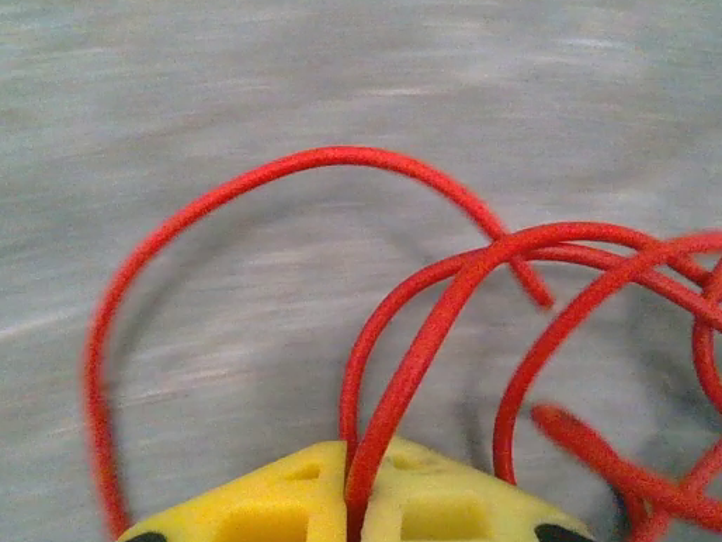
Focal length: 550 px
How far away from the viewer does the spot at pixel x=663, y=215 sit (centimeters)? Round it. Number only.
11

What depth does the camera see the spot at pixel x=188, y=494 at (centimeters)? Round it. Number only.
10

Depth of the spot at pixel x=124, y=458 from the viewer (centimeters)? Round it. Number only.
10

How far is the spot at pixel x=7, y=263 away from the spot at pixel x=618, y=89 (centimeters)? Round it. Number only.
13

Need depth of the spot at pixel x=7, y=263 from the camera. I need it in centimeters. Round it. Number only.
10

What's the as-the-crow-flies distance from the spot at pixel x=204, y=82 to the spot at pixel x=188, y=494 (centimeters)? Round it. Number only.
8

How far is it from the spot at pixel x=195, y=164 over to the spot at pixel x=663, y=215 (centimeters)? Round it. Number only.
9

